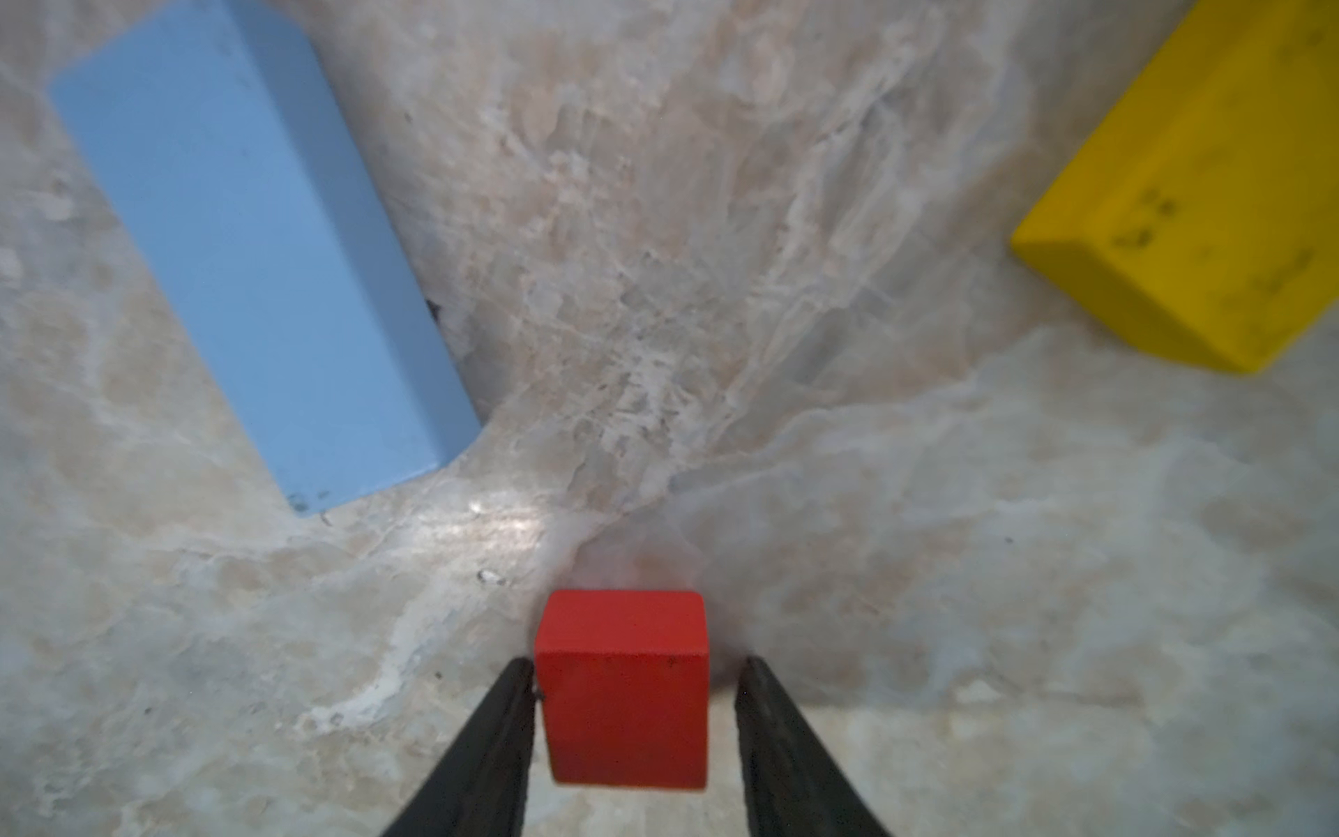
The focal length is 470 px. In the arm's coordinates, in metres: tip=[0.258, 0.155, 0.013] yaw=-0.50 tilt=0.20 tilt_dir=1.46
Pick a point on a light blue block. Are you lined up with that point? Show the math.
Light blue block: at (202, 117)
Going straight down, the gripper lands at: (642, 685)
Offset right in the image ≈ -0.055 m
Offset up in the image ≈ 0.092 m
Image right, in the arm's axes = (cos(yaw), sin(yaw)) = (cos(-0.50), sin(-0.50)) = (0.878, -0.479)
Image up, in the arm's axes = (-sin(yaw), cos(yaw)) = (0.479, 0.878)
Move = offset right * image right + offset up * image up = -0.055 * (0.878, -0.479) + 0.092 * (0.479, 0.878) = (-0.004, 0.107) m
Goal = tip + move = (0.258, 0.155) + (-0.004, 0.107) = (0.254, 0.262) m
Distance to move = sqrt((-0.004)^2 + 0.107^2) = 0.107 m
Lined up (within 0.02 m)? 0.107 >= 0.02, so no
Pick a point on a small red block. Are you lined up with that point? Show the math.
Small red block: at (621, 643)
Going straight down, the gripper lands at: (642, 685)
Offset right in the image ≈ -0.003 m
Offset up in the image ≈ 0.019 m
Image right, in the arm's axes = (cos(yaw), sin(yaw)) = (cos(-0.50), sin(-0.50)) = (0.878, -0.479)
Image up, in the arm's axes = (-sin(yaw), cos(yaw)) = (0.479, 0.878)
Move = offset right * image right + offset up * image up = -0.003 * (0.878, -0.479) + 0.019 * (0.479, 0.878) = (0.006, 0.018) m
Goal = tip + move = (0.258, 0.155) + (0.006, 0.018) = (0.264, 0.173) m
Distance to move = sqrt(0.006^2 + 0.018^2) = 0.019 m
Lined up (within 0.02 m)? 0.019 < 0.02, so yes
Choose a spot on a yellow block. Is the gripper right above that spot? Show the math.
Yellow block: at (1183, 228)
Going straight down, the gripper lands at: (642, 685)
Offset right in the image ≈ 0.065 m
Offset up in the image ≈ 0.080 m
Image right, in the arm's axes = (cos(yaw), sin(yaw)) = (cos(-0.50), sin(-0.50)) = (0.878, -0.479)
Image up, in the arm's axes = (-sin(yaw), cos(yaw)) = (0.479, 0.878)
Move = offset right * image right + offset up * image up = 0.065 * (0.878, -0.479) + 0.080 * (0.479, 0.878) = (0.095, 0.039) m
Goal = tip + move = (0.258, 0.155) + (0.095, 0.039) = (0.353, 0.194) m
Distance to move = sqrt(0.095^2 + 0.039^2) = 0.103 m
Lined up (within 0.02 m)? 0.103 >= 0.02, so no
